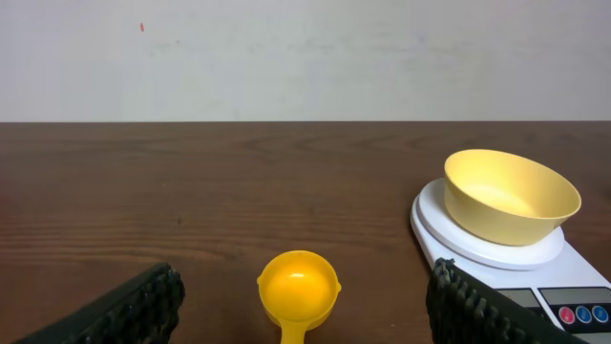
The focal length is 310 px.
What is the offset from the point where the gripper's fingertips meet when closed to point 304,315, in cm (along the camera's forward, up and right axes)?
(15.7, -8.2, -0.3)

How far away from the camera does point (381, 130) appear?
58.5 centimetres

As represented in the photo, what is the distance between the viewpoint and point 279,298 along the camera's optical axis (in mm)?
262

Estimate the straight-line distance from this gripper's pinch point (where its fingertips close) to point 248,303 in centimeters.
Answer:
19.5

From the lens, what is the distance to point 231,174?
440 mm

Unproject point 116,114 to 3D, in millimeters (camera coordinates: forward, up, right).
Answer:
(564, 109, -351)

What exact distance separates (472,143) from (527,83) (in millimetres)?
227

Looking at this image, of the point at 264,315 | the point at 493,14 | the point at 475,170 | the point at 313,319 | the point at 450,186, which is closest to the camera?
the point at 313,319

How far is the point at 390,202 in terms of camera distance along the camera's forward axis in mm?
398

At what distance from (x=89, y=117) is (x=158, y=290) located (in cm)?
61.1

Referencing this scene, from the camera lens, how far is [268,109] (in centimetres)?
59.6

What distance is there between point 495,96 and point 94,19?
752mm

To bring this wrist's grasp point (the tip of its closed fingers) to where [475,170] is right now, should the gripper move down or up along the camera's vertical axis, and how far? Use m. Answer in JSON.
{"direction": "up", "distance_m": 0.037}

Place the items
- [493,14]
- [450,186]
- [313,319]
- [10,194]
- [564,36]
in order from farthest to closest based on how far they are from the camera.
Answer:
[564,36] → [493,14] → [10,194] → [450,186] → [313,319]

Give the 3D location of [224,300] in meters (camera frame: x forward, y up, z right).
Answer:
(0.269, -0.110, -0.073)

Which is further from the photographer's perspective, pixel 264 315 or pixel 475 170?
pixel 475 170

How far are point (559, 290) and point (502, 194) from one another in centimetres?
11.1

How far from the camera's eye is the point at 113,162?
1.485 feet

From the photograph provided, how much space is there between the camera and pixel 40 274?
0.928ft

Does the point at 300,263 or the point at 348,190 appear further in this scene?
the point at 348,190

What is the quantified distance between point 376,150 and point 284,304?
324 mm

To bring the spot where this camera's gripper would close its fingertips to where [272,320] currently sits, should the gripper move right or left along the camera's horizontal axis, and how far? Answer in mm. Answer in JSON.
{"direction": "left", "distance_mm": 26}

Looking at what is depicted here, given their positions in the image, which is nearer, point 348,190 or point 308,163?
point 348,190

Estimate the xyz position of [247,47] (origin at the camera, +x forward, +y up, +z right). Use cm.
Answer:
(53.4, 21.8, -10.5)

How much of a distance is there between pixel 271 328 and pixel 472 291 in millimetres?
205

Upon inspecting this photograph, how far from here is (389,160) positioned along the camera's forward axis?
1.611ft

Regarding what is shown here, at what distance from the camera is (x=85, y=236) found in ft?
1.069
